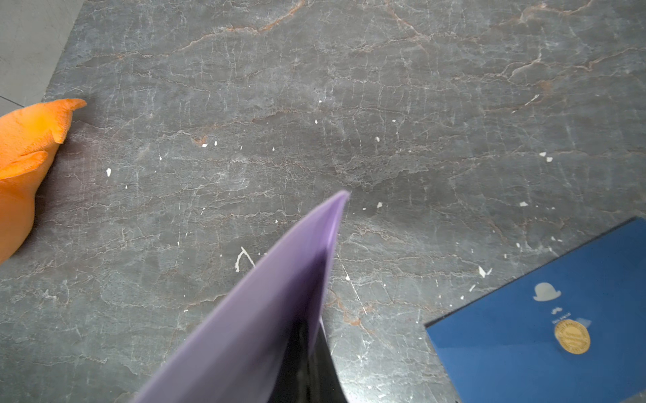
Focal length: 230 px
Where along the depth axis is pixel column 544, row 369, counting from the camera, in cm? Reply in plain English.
Measured from the camera, pixel column 544, row 369 is 19.6 cm away.
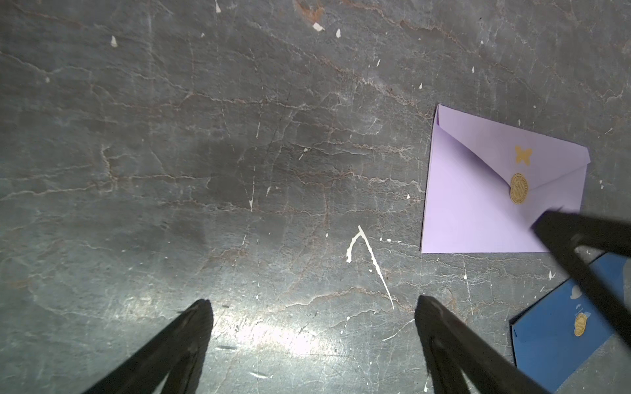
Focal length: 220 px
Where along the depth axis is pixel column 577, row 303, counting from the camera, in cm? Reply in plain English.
Measured from the camera, pixel column 577, row 303 is 25.1 cm away.
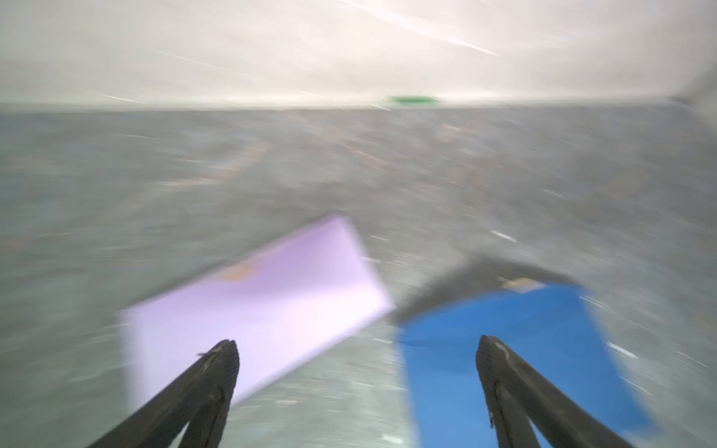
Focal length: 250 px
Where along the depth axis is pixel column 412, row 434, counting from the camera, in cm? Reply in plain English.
Measured from the camera, pixel column 412, row 434 is 21.0 cm away.
